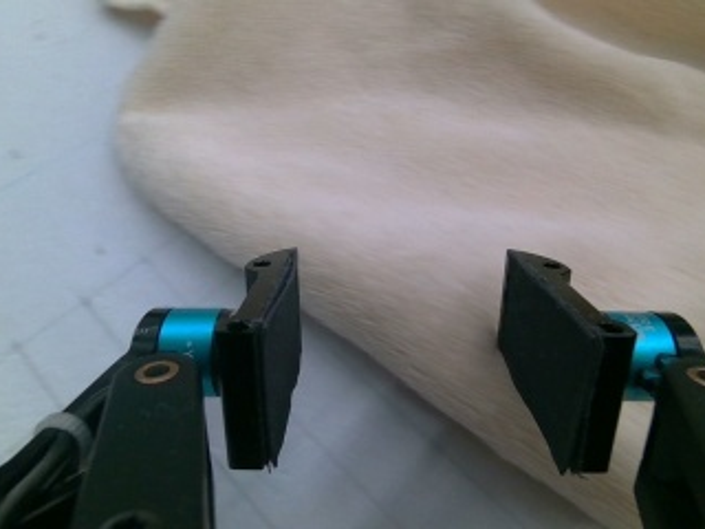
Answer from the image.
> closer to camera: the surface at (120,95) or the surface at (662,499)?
The surface at (662,499).
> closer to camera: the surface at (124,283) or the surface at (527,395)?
The surface at (527,395).
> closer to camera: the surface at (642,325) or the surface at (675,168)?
The surface at (642,325).
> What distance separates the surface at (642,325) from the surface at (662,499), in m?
0.03 m.
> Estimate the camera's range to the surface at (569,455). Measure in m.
0.08 m.
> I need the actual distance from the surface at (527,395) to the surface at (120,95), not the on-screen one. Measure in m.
0.18 m.
